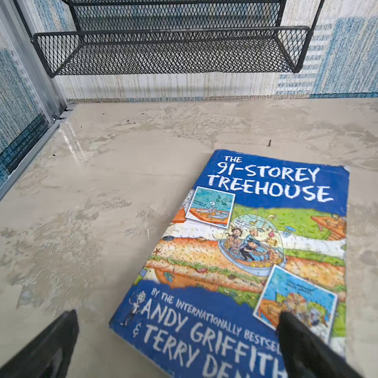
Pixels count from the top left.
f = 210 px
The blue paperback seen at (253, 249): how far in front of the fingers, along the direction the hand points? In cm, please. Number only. 6.1
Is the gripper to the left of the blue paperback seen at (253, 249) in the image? yes
